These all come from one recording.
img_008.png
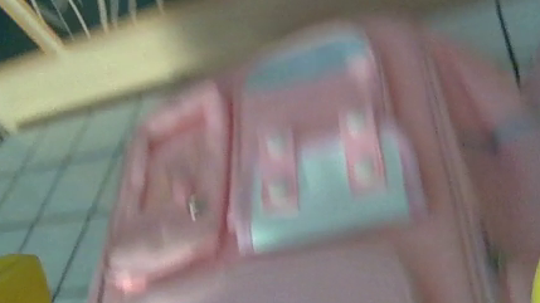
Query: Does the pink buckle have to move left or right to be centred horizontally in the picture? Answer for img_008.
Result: left
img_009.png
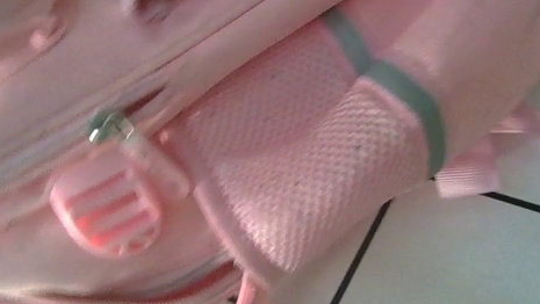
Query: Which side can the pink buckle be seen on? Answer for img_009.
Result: left
